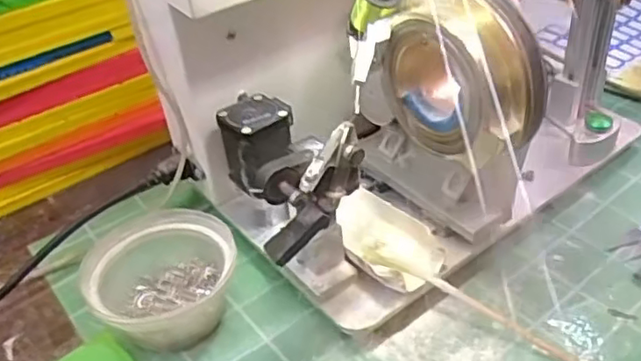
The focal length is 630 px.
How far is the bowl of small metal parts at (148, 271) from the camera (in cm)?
44.0
